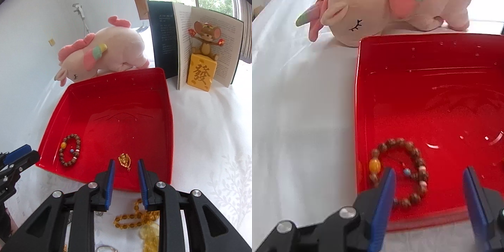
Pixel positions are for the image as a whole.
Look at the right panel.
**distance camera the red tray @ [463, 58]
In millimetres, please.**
304 mm

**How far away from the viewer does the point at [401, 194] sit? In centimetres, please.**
22.2 cm

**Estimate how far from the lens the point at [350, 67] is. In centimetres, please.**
34.0 cm

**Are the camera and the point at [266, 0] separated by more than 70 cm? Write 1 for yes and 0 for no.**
1

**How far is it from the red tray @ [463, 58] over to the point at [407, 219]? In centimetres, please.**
25.9 cm

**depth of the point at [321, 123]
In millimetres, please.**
285 mm

